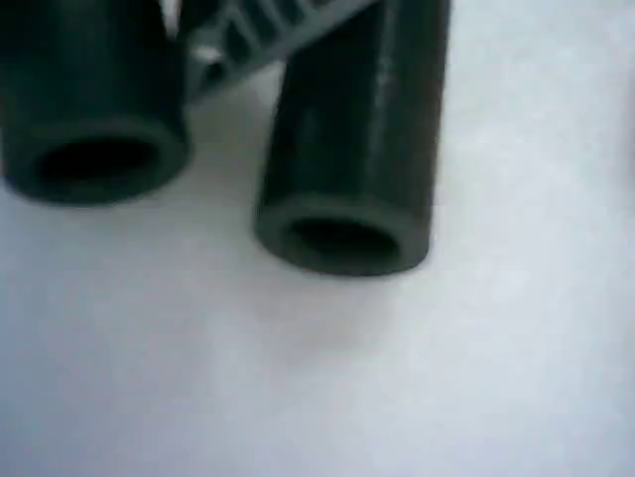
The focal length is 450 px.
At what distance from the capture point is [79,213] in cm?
11.3

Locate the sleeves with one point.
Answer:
(348, 140)

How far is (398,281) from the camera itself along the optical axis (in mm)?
117
